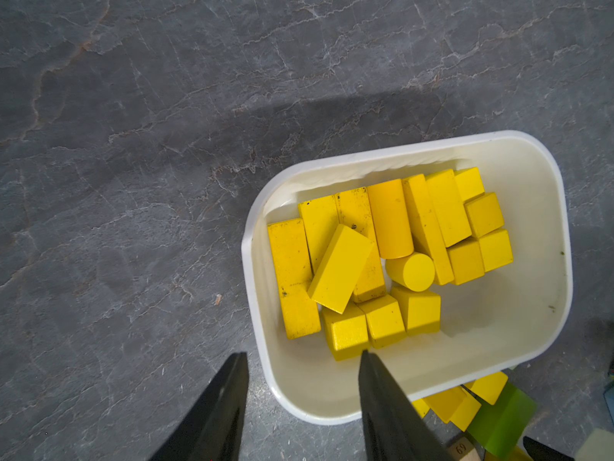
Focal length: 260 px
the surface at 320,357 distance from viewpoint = 0.23 metres
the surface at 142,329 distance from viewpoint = 0.21 metres
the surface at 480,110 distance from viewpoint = 0.26 metres
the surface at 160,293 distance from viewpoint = 0.21 metres
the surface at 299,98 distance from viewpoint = 0.22 metres
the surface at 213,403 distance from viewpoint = 0.07 metres
